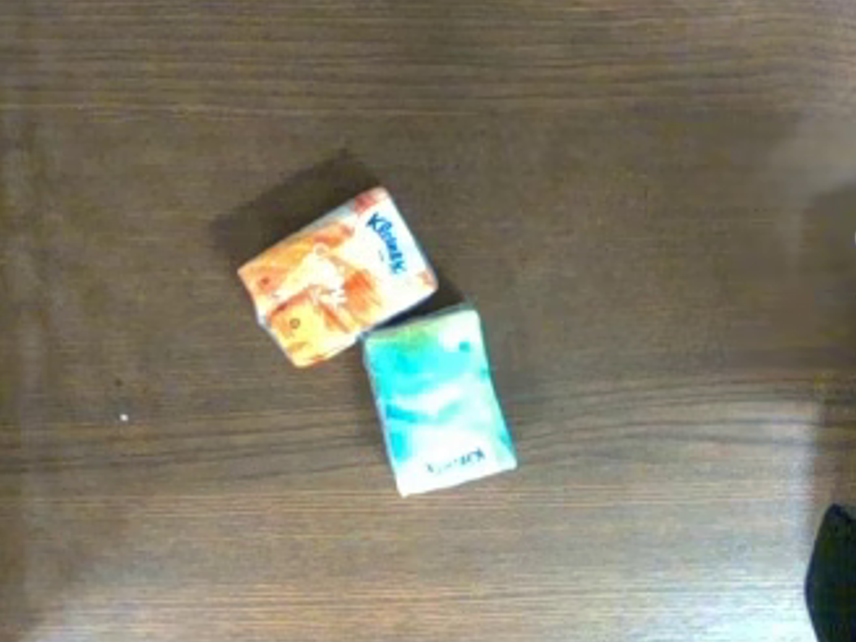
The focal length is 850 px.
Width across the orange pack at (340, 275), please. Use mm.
53
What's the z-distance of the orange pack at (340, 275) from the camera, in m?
0.375
